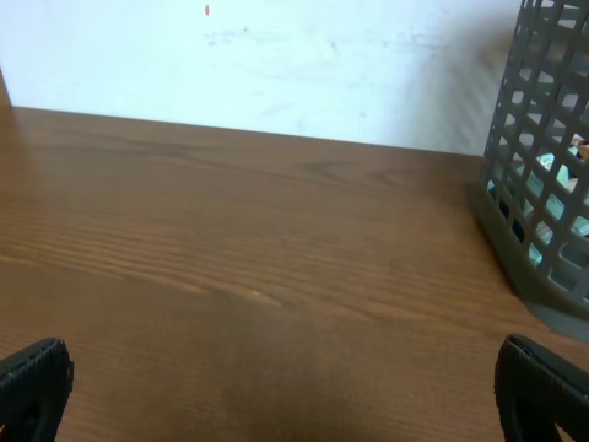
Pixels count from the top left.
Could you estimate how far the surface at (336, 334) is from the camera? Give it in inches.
12.1
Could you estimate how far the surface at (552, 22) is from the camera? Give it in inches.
12.4
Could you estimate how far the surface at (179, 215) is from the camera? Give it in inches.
16.4
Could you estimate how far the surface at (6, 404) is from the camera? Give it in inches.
2.6
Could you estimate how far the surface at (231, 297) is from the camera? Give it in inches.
12.9
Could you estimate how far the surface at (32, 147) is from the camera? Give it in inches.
20.2
